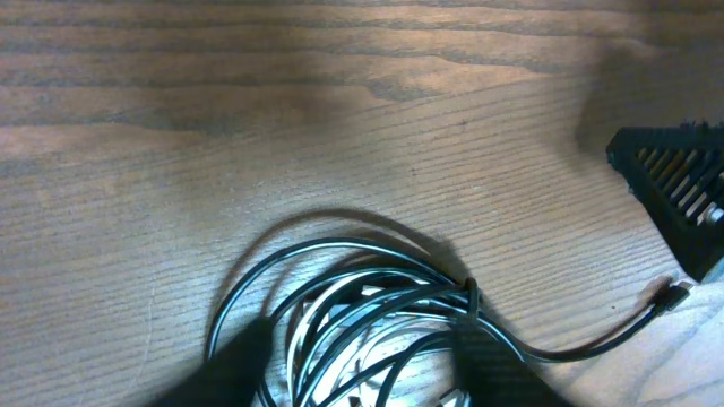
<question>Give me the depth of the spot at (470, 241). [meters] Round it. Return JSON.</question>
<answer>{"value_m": 0.20}</answer>
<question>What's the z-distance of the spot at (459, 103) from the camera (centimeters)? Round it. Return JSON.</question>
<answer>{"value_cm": 19}</answer>
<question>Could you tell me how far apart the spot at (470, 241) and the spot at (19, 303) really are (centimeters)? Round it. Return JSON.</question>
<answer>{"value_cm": 21}</answer>
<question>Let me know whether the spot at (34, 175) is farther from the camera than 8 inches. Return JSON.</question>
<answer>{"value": false}</answer>
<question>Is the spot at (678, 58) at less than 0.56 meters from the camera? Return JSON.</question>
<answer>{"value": true}</answer>
